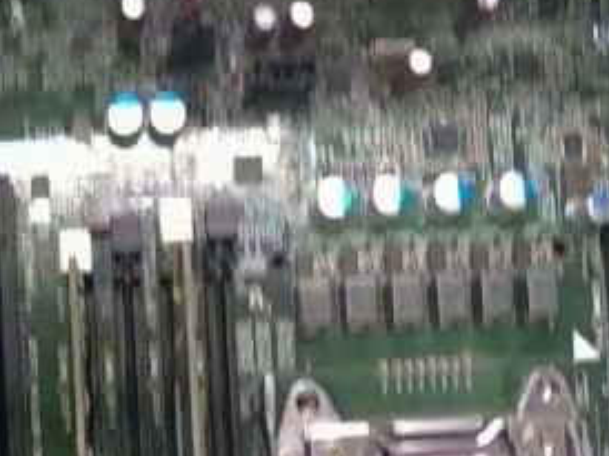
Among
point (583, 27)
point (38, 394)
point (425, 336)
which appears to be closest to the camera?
point (38, 394)

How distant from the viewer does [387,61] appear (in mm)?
213

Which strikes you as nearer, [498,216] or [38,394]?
[38,394]

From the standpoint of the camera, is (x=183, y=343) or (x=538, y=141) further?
(x=538, y=141)

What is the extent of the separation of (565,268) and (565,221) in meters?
0.011

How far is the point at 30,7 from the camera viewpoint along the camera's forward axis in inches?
7.92

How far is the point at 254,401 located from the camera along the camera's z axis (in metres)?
0.196

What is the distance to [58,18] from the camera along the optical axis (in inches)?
7.96

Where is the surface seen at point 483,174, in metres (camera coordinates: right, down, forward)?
(0.041, -0.012, 0.216)

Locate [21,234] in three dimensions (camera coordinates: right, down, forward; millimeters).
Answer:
(-63, 1, 191)

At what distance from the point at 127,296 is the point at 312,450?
0.053 meters

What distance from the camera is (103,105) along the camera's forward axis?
20.1 cm

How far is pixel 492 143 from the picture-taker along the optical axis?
21.7cm

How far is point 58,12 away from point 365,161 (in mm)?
78

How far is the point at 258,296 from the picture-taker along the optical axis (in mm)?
200

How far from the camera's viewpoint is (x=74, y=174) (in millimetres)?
196

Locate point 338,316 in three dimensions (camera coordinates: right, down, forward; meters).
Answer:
(0.008, 0.020, 0.203)

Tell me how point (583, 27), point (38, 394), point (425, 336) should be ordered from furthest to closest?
1. point (583, 27)
2. point (425, 336)
3. point (38, 394)

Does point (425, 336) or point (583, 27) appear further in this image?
point (583, 27)

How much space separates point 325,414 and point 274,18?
0.286 feet

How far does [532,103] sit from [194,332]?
0.315 feet

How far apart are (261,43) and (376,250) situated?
0.053m

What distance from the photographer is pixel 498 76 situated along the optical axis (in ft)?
0.724
